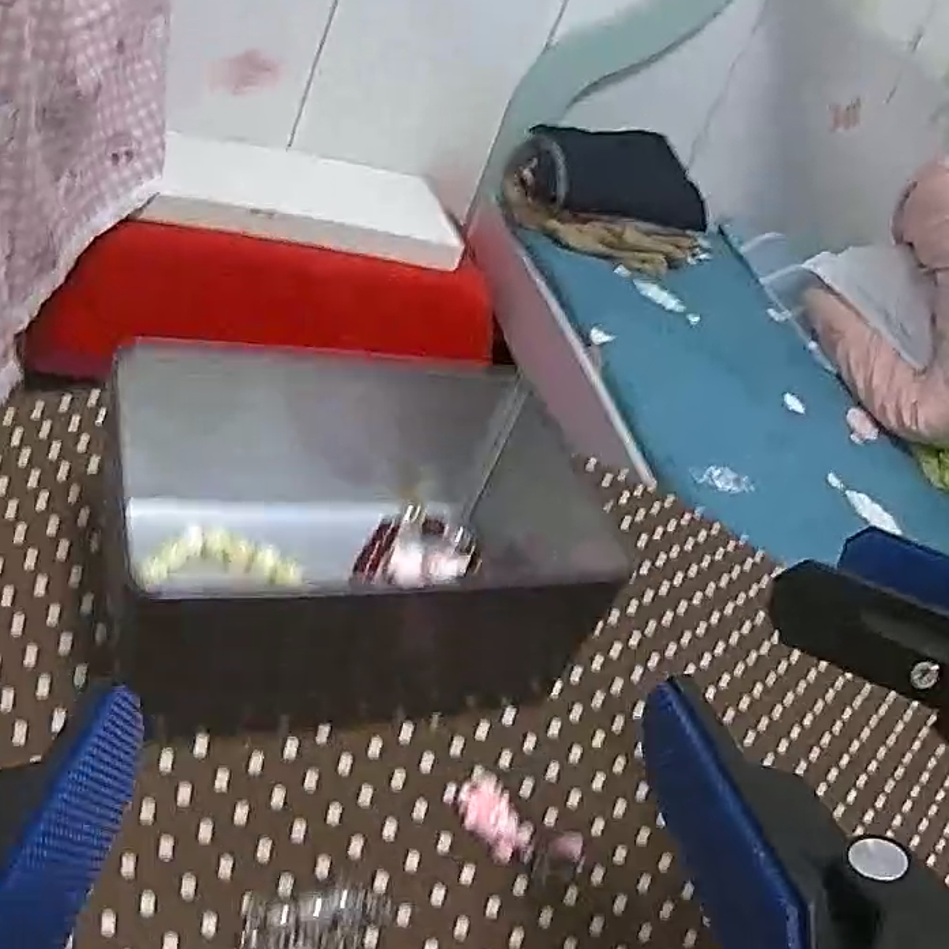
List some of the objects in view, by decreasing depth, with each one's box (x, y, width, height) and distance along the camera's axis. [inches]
- folded dark clothing: [515, 125, 193, 108], 53.9 in
- white flat box: [139, 133, 325, 138], 50.7 in
- red box: [20, 221, 474, 159], 48.5 in
- gray storage box: [103, 344, 530, 390], 11.4 in
- yellow beaded bracelet: [138, 526, 167, 61], 10.8 in
- pink hair clip: [455, 769, 128, 100], 9.1 in

